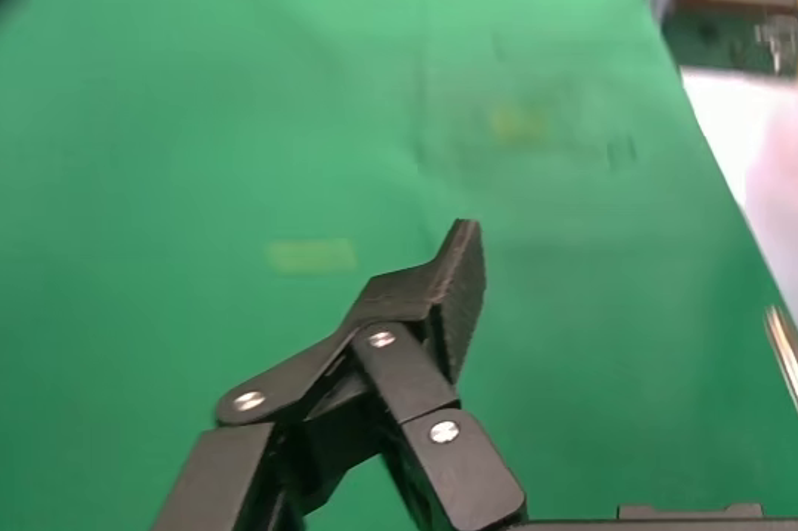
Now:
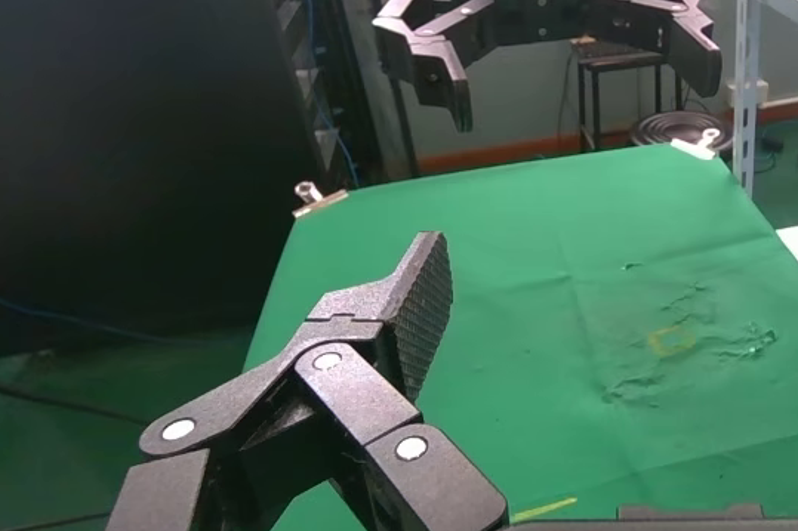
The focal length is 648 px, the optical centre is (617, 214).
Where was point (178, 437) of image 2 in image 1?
on the gripper
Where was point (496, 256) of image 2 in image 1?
[348, 4]
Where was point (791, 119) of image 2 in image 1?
[735, 17]
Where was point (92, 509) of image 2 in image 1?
out of view
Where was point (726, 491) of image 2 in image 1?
[527, 275]
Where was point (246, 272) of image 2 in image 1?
hidden
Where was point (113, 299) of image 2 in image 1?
out of view
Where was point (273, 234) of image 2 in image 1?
out of view
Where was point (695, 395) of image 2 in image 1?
[526, 181]
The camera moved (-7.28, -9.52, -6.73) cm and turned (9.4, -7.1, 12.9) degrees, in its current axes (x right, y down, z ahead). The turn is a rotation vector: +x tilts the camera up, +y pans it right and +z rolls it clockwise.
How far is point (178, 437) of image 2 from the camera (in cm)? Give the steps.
Match in image 1: it moves with the camera, so can't triangulate
Depth by eye ~ 8.6 cm
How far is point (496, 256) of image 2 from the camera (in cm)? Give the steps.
Match in image 1: (348, 4)
Lens distortion: small
Without the rotation = (348, 4) rotated by (-9.4, 7.1, -12.9) degrees = (419, 173)
Disparity in y = 173 - 256 = -83 px
Pixels from centre = 173 - 214 = -41 px
Depth = (focal length * move down - pixels from centre * move ahead) / disparity = (648 * (-9.52) - (-41) * (-6.73)) / (-83) = (-6168.96 - 275.93) / (-83) = -6444.89 / (-83) = 77.6 cm
